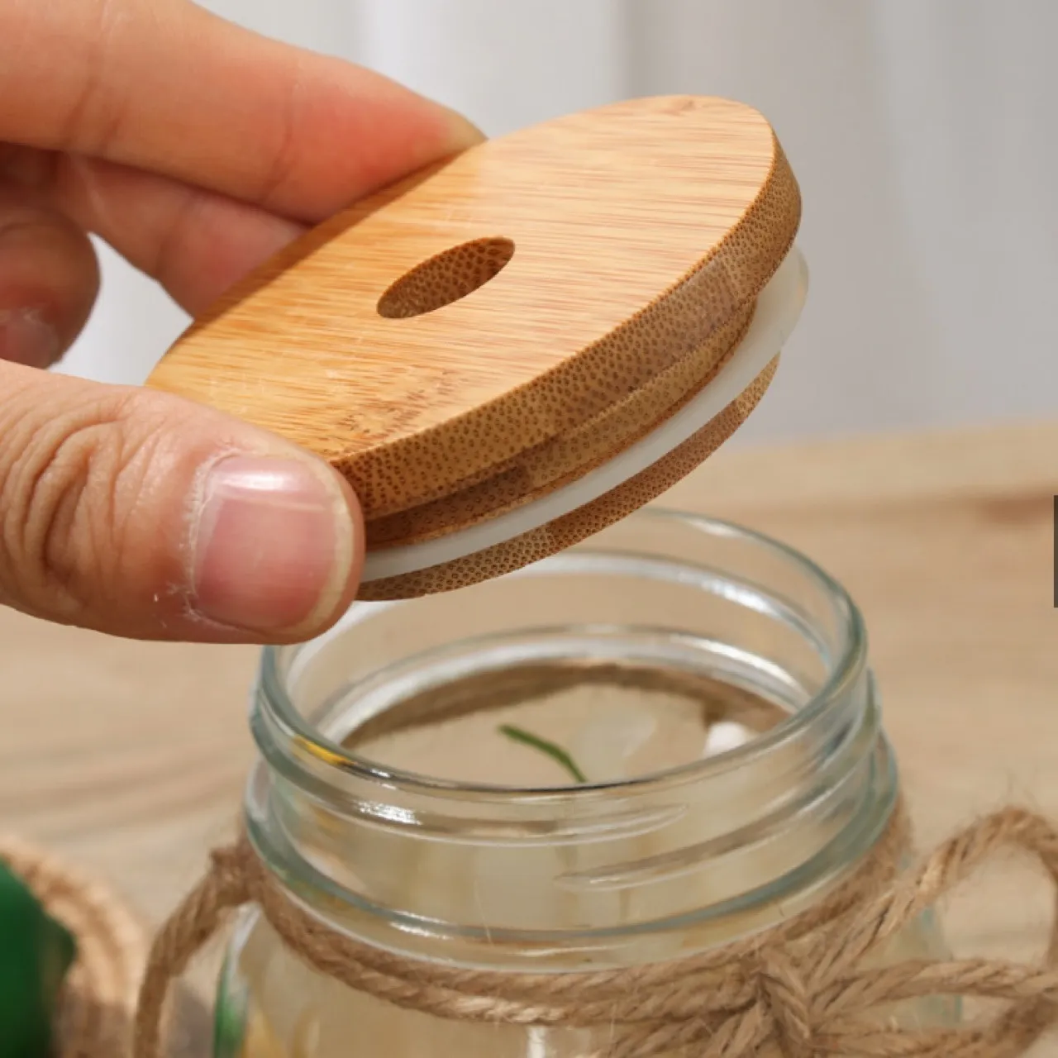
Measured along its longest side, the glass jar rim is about 67 mm.
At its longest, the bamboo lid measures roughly 68 mm.
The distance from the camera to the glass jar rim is 213 mm.
